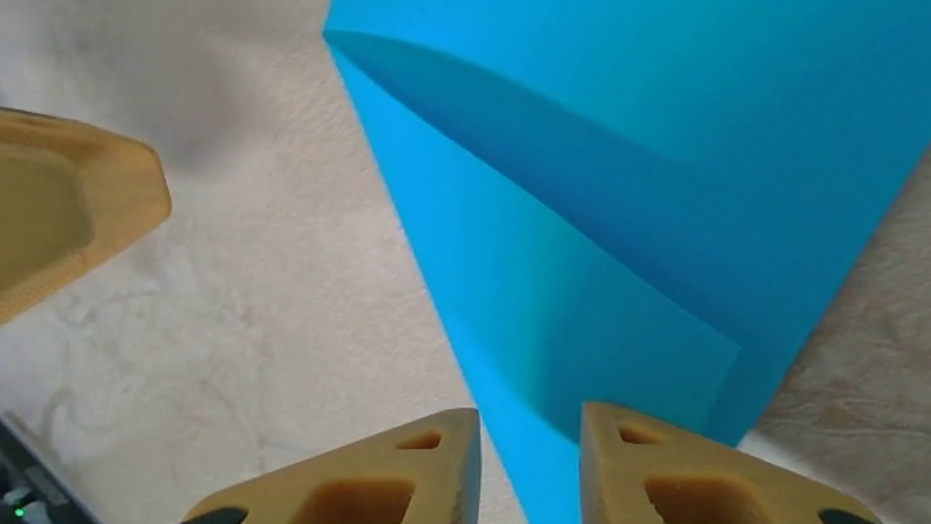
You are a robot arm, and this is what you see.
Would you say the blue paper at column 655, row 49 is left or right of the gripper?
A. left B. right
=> B.
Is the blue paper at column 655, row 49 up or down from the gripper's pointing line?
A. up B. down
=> A.
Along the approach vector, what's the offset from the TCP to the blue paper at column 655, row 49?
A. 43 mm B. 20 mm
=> B.
